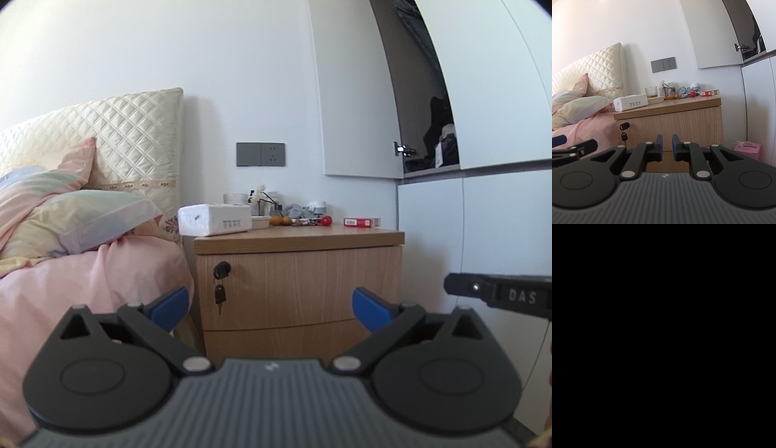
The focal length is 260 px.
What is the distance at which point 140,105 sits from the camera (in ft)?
2.23

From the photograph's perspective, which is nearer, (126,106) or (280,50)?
(126,106)

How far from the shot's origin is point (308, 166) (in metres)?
0.92

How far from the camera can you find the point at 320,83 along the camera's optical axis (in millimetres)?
874

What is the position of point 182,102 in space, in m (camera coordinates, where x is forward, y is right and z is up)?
(0.767, -0.314, 0.435)

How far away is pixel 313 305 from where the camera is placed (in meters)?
0.46

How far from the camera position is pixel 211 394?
1.88 inches

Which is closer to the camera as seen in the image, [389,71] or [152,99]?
[152,99]

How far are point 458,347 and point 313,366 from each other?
45 millimetres

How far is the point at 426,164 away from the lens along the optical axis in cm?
85.4

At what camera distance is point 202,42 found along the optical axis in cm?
80.2

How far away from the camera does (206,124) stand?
0.84 m

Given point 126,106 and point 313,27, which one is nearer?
point 126,106

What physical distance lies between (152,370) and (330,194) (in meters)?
0.93

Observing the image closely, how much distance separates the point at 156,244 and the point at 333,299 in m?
0.42

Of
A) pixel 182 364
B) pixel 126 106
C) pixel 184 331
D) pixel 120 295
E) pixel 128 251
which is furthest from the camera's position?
pixel 126 106

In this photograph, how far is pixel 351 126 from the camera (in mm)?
906

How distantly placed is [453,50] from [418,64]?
51.2 centimetres

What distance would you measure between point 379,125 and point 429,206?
0.39 meters

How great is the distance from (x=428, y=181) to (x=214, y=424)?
3.320 feet

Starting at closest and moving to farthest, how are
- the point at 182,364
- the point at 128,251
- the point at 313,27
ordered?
the point at 182,364
the point at 128,251
the point at 313,27

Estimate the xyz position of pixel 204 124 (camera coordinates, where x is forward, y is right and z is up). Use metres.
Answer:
(0.842, -0.248, 0.374)

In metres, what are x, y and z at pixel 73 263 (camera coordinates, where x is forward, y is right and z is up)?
(0.276, -0.285, -0.049)
